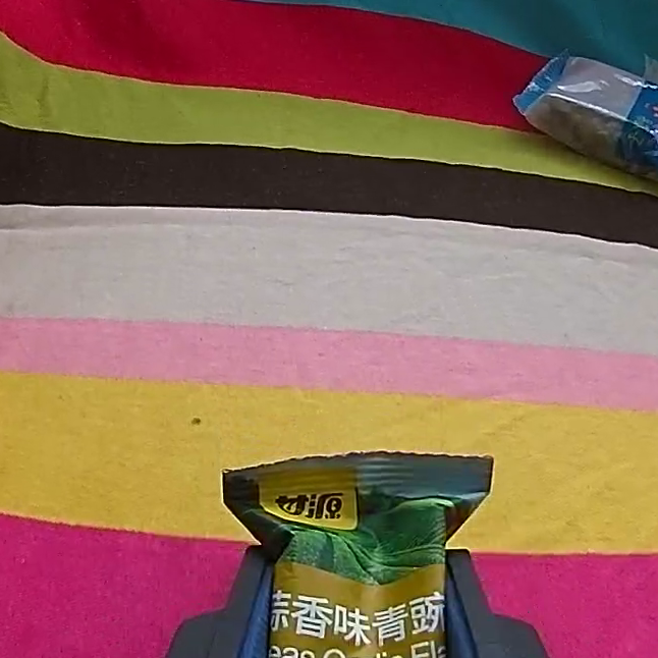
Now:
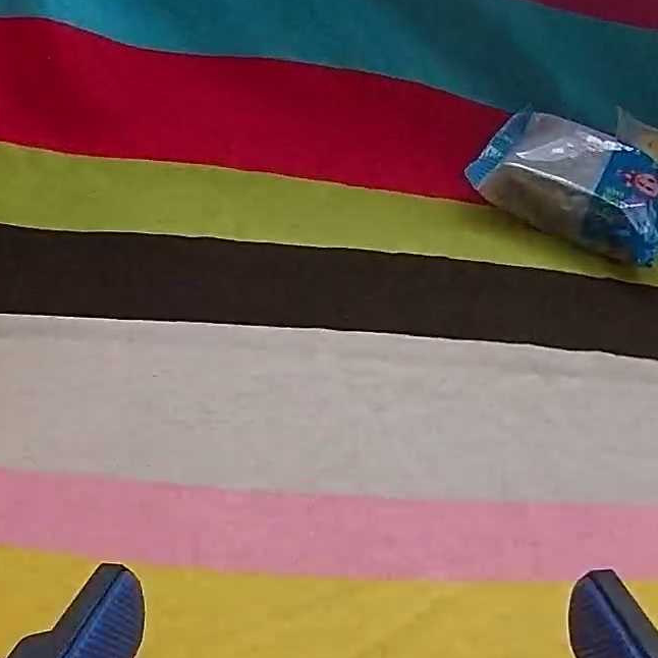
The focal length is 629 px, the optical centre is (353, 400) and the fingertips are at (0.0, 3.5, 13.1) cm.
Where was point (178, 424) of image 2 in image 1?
[276, 283]
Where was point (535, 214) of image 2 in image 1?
[575, 138]
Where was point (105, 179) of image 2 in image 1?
[190, 104]
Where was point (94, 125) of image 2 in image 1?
[176, 59]
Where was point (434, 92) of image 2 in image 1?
[482, 38]
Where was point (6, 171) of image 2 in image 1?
[97, 96]
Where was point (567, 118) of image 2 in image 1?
[601, 61]
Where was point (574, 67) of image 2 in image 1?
[606, 19]
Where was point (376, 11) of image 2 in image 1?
out of view
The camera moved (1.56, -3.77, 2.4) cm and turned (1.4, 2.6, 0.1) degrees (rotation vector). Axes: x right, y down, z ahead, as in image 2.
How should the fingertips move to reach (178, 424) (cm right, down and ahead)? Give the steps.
In image 1: (276, 283)
Lens distortion: small
Corrected for the turn = (276, 283) rotated by (-1.4, -2.6, -0.1) degrees = (247, 298)
Parallax in y = 298 - 424 = -126 px
Pixels from centre = 298 - 400 = -102 px
Depth = (focal length * move down - pixels from centre * move ahead) / parallax = (629 * (-3.77) - (-102) * 2.4) / (-126) = (-2371.33 - (-244.8)) / (-126) = -2126.53 / (-126) = 16.9 cm
Right of the camera = (x - centre x) * depth / focal length = (178 - 353) * 16.9 / 629 = -4.7 cm
Down from the camera = (y - centre y) * depth / focal length = (424 - 400) * 16.9 / 629 = 0.6 cm
From the fingertips = (right, down, depth) - fingertips = (-4.7, 0.6, 16.9) - (0.0, 3.5, 13.1) = (-4.7, -2.9, 3.8) cm
Is that point where the fingertips would close? no
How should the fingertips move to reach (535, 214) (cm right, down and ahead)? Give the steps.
In image 1: (575, 138)
Lens distortion: too large to triangulate
Estimated depth: about 23.8 cm
Right of the camera: about 7.3 cm
Down from the camera: about -7.5 cm
From the fingertips = (right, down, depth) - fingertips = (7.3, -7.5, 23.8) - (0.0, 3.5, 13.1) = (7.3, -11.0, 10.7) cm
Is that point where the fingertips would close? no
